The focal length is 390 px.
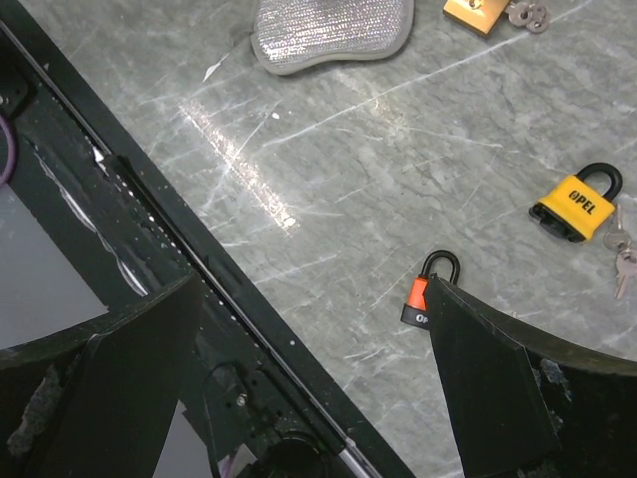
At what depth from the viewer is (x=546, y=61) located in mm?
330

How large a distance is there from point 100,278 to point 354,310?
0.292m

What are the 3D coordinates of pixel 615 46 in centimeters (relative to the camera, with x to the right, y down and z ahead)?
(24.6, -16.0, 31.7)

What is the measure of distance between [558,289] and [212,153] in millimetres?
356

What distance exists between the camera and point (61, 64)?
1.499 ft

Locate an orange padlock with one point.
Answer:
(418,300)

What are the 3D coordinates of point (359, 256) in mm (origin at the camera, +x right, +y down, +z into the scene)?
(40, 17, 380)

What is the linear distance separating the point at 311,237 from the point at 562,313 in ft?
0.777

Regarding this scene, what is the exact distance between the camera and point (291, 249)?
397mm

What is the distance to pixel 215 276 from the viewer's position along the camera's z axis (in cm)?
42.6

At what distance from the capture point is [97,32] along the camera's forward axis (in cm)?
44.0

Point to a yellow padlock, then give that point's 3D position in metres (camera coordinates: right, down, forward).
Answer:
(574,208), at (0.204, -0.024, 0.307)

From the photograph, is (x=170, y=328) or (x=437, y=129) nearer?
(x=170, y=328)

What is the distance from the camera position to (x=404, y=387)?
14.81 inches

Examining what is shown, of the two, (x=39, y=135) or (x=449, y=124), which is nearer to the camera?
(x=449, y=124)

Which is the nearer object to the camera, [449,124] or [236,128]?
[449,124]

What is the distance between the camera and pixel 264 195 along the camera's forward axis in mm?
400

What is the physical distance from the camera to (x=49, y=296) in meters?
0.471

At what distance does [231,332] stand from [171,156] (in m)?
0.199
